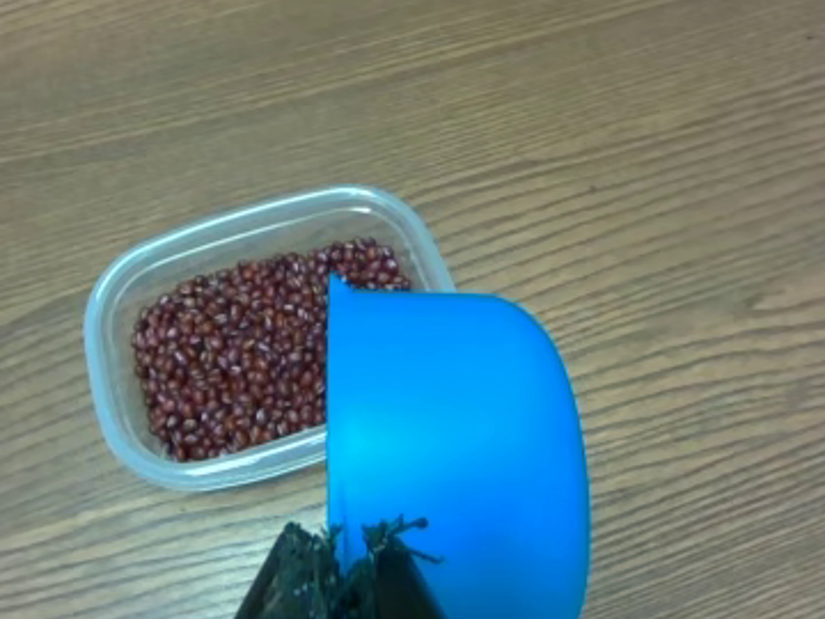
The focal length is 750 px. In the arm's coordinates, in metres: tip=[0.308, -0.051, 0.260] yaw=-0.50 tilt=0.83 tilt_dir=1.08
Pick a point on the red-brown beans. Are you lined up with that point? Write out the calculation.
Red-brown beans: at (234, 345)
Spot straight below the gripper: (368, 604)
Gap right in the picture ≈ -0.062 m
Gap up in the picture ≈ 0.109 m
Picture right, in the arm's axes = (cos(yaw), sin(yaw)) = (cos(-0.50), sin(-0.50)) = (0.878, -0.479)
Picture up, in the arm's axes = (-sin(yaw), cos(yaw)) = (0.479, 0.878)
Move = gap right × picture right + gap up × picture up = -0.062 × (0.878, -0.479) + 0.109 × (0.479, 0.878) = (-0.002, 0.125) m
New position = tip + move = (0.308, -0.051) + (-0.002, 0.125) = (0.306, 0.074) m
Distance to move = √((-0.002)² + 0.125²) = 0.125 m
Lined up (within 0.02 m)? 0.125 ≥ 0.02, so no
